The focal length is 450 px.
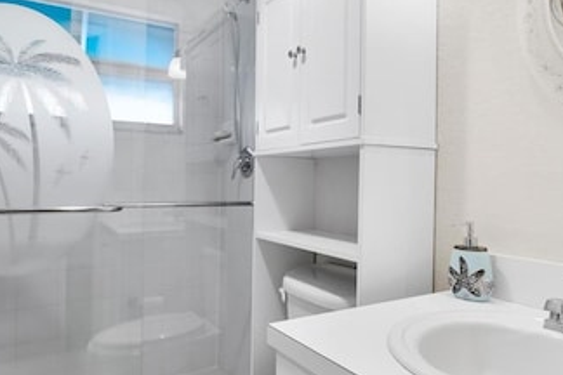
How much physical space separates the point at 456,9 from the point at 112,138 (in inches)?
52.2

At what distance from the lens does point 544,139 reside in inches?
40.7

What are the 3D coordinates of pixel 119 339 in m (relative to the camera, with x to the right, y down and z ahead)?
(-0.67, 0.64, 1.95)

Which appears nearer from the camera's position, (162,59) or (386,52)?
(386,52)

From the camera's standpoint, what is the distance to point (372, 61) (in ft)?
4.03

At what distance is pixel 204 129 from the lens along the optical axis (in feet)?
6.70

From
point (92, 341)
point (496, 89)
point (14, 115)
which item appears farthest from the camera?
point (92, 341)

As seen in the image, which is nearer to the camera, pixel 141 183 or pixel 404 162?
pixel 404 162

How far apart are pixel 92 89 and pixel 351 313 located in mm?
1308

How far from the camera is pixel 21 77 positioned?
1.61 m

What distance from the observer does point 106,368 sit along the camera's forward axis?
1.92 m

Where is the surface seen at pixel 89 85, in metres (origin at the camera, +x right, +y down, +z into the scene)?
(-0.70, -0.38, 1.75)

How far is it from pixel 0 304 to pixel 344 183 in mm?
1446

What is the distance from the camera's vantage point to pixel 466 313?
3.18 feet

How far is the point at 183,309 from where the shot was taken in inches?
80.6

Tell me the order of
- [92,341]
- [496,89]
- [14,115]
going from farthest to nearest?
[92,341]
[14,115]
[496,89]

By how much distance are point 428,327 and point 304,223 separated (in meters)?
1.02

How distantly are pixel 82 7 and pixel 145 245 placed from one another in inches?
38.4

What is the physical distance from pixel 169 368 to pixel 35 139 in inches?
42.9

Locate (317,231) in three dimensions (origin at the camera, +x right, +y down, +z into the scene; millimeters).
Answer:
(158, 184, 1836)

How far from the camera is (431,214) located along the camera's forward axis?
133cm

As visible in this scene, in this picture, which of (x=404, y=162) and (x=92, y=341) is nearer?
(x=404, y=162)

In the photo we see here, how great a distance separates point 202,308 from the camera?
6.80ft
